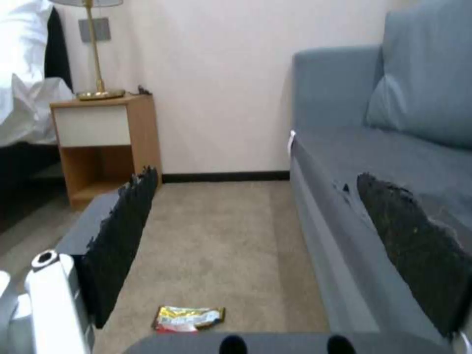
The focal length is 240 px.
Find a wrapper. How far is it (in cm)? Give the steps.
Pixel: (188, 319)
Edges: (155, 318), (223, 320)
Apparent size = sqrt((223 - 155)^2 + (320 - 318)^2) = 68 px
True size: about 19.9 cm
Depth = focal length * true size / apparent size = 240 * 19.9 / 68 = 70.2 cm
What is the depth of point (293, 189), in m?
1.222
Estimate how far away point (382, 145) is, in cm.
84.3
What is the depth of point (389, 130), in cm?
105.0
